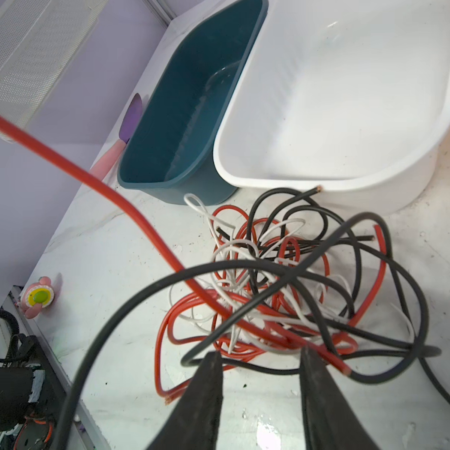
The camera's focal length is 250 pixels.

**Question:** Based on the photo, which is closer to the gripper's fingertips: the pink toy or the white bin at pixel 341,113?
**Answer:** the white bin

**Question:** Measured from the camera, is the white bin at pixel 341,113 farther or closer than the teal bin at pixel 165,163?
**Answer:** closer

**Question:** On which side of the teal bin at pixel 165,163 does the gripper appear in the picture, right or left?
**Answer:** right

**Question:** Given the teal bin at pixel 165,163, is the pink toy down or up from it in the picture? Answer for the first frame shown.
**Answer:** down

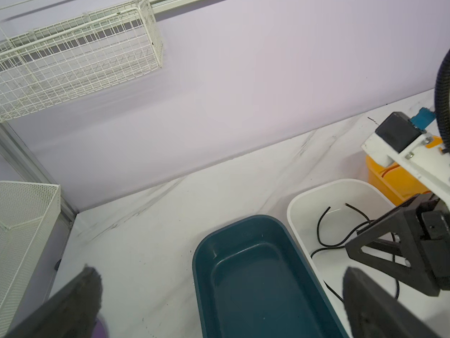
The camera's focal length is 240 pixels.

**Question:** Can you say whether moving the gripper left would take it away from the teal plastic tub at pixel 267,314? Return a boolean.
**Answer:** true

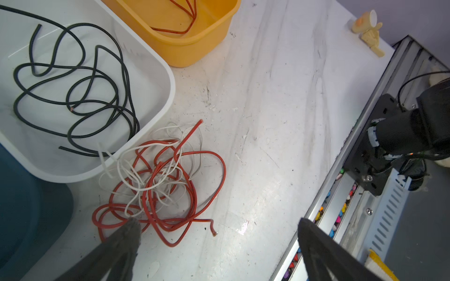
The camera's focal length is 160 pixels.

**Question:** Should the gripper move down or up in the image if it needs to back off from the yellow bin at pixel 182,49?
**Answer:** down

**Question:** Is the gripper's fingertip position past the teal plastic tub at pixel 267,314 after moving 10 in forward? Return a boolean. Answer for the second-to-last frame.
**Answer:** true

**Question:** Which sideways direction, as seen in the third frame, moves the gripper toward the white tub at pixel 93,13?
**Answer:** left

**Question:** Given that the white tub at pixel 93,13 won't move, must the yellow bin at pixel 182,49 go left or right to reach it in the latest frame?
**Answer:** left

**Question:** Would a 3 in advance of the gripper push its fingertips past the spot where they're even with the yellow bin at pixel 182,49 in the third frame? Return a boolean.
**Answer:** false

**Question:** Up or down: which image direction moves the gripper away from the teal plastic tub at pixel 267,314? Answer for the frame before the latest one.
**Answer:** up

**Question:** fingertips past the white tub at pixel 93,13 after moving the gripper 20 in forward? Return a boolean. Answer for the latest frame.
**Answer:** true

